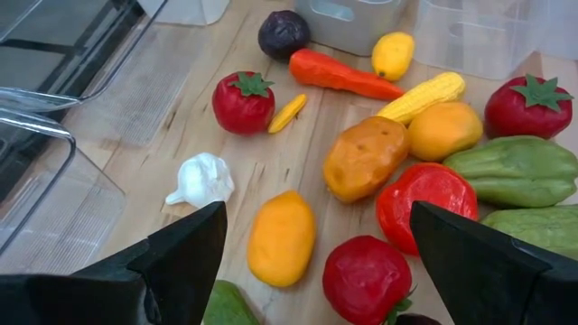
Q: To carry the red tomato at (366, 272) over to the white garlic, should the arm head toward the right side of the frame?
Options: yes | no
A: no
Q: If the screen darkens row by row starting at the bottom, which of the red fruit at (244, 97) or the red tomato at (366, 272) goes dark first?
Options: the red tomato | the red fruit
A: the red tomato
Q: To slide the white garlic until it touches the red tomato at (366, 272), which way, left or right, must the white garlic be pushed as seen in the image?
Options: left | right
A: right
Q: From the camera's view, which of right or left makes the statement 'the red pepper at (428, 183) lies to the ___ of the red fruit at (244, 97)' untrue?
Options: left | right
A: left
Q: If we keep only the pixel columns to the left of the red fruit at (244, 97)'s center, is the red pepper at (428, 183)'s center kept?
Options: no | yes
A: no
